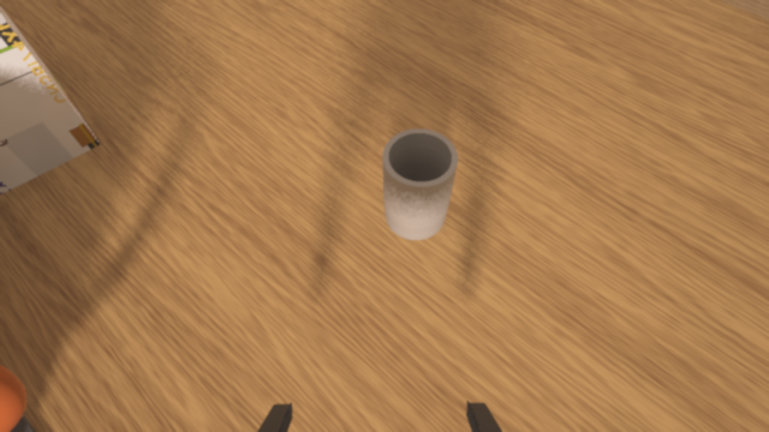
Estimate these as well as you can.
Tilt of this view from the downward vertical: 33°
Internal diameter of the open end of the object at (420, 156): 2.7 cm
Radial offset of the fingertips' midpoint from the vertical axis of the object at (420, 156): 10.0 cm
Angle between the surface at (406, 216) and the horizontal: 89°
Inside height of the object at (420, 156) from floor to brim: 4.0 cm
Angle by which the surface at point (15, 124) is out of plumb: 0°
